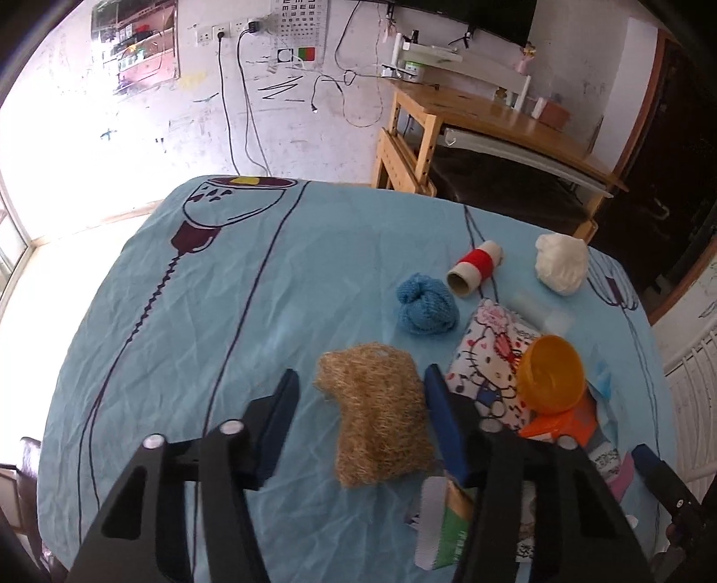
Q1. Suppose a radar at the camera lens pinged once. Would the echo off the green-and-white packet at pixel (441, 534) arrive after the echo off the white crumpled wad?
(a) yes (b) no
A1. b

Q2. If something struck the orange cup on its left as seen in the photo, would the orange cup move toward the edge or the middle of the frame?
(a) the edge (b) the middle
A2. a

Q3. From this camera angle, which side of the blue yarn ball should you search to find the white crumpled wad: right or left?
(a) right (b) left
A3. a

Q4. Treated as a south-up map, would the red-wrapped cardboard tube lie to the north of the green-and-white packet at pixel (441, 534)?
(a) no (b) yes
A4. a

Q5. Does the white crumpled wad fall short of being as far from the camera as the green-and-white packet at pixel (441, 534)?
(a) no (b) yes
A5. a

